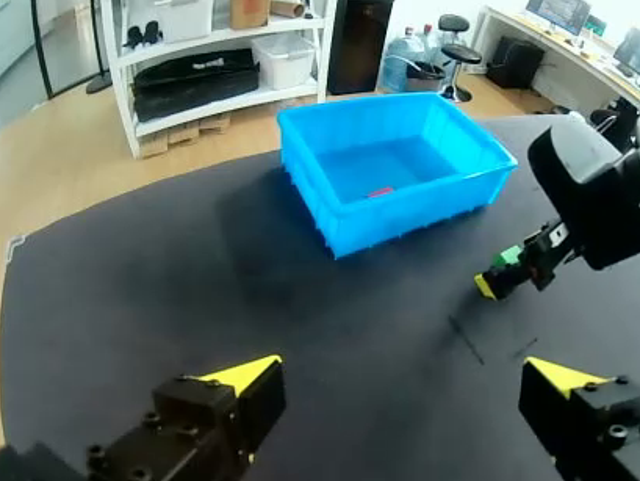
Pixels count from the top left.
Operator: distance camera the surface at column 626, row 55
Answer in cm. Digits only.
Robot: 136.9
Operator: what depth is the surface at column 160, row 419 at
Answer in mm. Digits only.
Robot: 79
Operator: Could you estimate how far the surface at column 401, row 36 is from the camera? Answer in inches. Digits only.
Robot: 74.3
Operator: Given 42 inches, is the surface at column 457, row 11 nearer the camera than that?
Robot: no
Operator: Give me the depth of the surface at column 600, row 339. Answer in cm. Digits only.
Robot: 24.3
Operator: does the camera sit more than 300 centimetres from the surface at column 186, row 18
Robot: no
